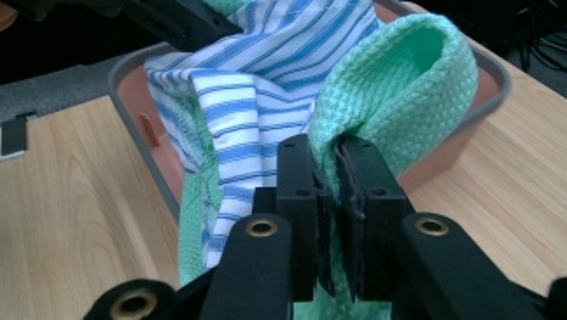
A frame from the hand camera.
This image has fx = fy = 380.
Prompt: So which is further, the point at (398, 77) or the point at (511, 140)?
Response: point at (511, 140)

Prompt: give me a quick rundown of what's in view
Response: A pinkish container with a grey rim sits on a light wood-grain table, with blue-and-white striped fabric and textured mint green fabric in and over it. Black gripper jaws are in the foreground, and another black tool or arm reaches in from the top left. There are some dark cables in the background at the top right.

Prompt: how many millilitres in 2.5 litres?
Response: 2.5 litres is 2500 millilitres.

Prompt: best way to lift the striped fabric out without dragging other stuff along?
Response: Pinch one layer, lift slowly, check for snags.

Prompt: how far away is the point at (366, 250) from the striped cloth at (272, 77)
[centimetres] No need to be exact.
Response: 8

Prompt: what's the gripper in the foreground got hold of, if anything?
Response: It's pinching a fold of textured mint green fabric between its jaws.

